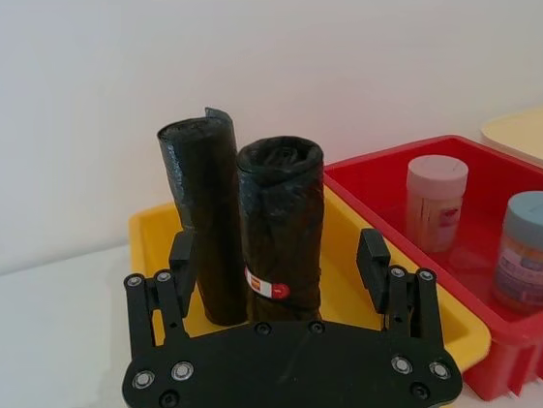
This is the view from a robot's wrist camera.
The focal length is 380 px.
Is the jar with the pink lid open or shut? Shut.
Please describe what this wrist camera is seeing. A black two-fingered gripper is in front of a yellow bin that holds two dark plastic rolls. To the right is a red bin with two lidded jars in it, and everything sits on a white surface against a pale wall.
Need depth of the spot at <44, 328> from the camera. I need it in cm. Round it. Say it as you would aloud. thirty-three centimetres
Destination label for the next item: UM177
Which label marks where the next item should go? UM177
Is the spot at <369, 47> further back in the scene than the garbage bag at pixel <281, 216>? yes
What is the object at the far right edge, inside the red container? It is a small jar with a blue-grey lid.
